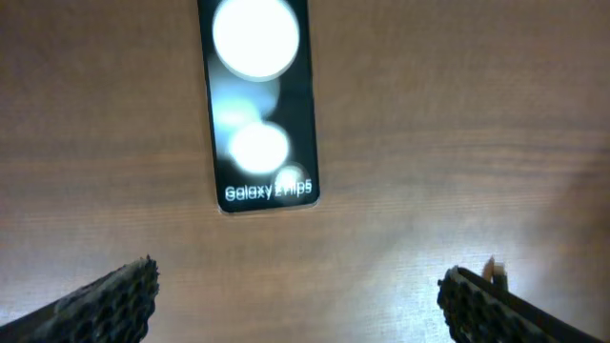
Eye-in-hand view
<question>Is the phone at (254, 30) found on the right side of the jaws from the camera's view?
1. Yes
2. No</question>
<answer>2</answer>
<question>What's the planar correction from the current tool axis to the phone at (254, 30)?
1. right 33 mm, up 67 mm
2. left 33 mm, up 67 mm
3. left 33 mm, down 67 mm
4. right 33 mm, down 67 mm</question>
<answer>2</answer>
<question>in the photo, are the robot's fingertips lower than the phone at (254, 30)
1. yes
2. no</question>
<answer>1</answer>
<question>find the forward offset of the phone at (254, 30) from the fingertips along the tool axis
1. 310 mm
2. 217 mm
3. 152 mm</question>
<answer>3</answer>
